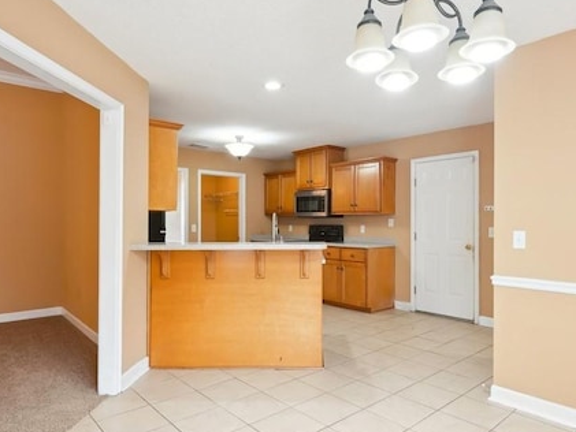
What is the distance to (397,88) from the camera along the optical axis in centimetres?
187

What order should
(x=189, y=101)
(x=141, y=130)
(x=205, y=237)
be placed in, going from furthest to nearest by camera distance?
(x=205, y=237) > (x=189, y=101) > (x=141, y=130)

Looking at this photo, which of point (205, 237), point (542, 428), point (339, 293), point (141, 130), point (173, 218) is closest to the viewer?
point (542, 428)

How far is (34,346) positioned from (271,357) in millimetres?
2377

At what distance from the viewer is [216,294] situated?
3.27 metres

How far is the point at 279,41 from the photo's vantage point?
254 cm

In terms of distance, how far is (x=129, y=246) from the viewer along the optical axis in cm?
298

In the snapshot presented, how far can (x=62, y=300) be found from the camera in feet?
15.9

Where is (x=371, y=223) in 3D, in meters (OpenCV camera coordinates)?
(1.31, 0.12, 5.84)

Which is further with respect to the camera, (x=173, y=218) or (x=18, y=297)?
(x=173, y=218)

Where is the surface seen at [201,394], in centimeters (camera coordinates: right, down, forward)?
(-62, 129, 275)

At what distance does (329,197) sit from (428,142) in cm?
169

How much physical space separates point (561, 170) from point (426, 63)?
1224mm

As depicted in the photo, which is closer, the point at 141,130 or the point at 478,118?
the point at 141,130

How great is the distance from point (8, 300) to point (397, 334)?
4.52 m

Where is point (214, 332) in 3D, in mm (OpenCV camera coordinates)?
(-627, 1006, 3266)

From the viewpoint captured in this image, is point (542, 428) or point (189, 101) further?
point (189, 101)

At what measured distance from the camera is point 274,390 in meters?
2.82

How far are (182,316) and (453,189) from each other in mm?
3670

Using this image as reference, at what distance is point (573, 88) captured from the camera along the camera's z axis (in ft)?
7.49

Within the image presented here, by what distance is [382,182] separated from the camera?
5333mm

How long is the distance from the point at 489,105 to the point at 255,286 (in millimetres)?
3028

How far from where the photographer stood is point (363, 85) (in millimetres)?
3345
